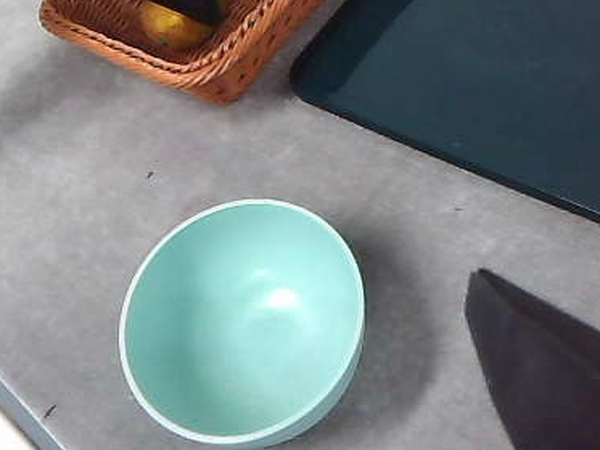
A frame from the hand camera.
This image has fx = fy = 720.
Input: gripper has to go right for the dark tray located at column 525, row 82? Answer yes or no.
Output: Yes.
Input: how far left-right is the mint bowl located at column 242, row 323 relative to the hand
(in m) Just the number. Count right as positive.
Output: 0.022
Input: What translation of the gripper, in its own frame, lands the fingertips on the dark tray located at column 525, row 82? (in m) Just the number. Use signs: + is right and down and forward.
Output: 0.188, 0.060, 0.295
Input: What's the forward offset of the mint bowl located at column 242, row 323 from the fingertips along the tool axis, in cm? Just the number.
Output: 21.8
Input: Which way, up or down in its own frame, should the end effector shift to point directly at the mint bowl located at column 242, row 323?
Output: down
